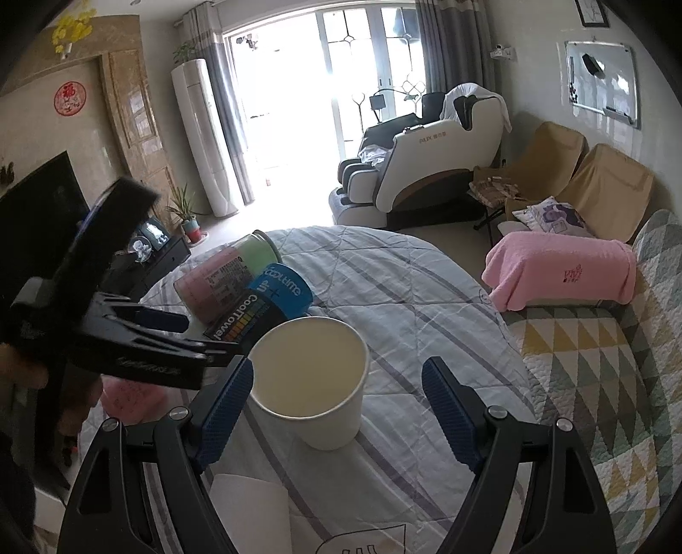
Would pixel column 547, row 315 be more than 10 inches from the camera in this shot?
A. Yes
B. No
A.
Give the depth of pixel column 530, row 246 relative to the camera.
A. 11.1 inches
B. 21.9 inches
B.
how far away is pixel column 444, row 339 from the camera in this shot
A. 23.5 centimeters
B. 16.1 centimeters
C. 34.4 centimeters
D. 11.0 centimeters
A.
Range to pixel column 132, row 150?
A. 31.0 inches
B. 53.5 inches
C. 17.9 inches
B.
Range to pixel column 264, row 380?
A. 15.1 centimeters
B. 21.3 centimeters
A.
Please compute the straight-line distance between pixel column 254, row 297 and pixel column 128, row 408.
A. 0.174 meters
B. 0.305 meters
A.
